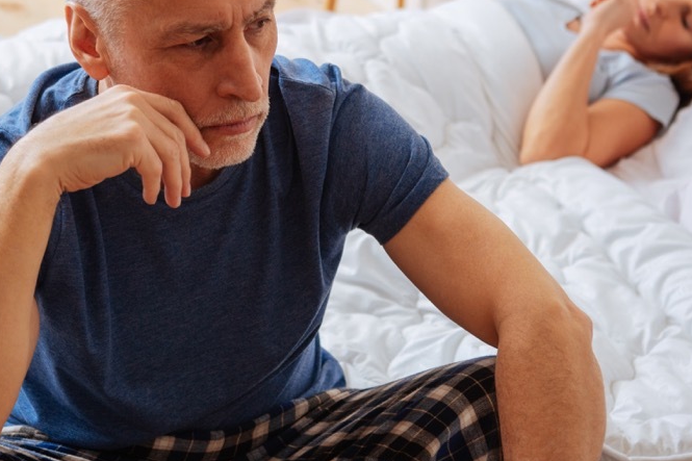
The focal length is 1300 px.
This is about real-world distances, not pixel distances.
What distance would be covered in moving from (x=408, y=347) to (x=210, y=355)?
43 centimetres

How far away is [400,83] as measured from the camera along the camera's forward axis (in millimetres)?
2154

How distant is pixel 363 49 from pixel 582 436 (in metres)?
1.15

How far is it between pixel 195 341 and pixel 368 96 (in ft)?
1.02

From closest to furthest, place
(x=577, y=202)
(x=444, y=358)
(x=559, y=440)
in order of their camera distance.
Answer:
(x=559, y=440), (x=444, y=358), (x=577, y=202)

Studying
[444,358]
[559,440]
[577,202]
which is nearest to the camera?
[559,440]

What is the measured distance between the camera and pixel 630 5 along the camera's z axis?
7.66 ft

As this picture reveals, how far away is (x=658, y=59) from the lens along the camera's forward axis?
7.99ft

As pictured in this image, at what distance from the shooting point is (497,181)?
83.6 inches

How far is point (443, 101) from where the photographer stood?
222 centimetres

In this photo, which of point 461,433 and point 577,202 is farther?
point 577,202

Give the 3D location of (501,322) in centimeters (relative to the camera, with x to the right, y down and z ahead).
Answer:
(15, 9, 125)

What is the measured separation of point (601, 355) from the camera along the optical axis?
1635mm

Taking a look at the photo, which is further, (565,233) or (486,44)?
(486,44)

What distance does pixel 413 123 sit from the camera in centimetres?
211

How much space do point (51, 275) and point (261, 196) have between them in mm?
220

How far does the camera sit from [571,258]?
6.17ft

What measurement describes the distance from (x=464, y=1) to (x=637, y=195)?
2.05ft

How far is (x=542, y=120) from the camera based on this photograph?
2.19 m

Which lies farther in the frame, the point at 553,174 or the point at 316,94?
the point at 553,174

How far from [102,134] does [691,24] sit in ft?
4.96

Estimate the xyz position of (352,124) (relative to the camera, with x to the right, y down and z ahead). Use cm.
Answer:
(1, -11, 133)

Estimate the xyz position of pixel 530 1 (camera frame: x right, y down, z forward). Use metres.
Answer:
(0.36, -0.44, 2.48)
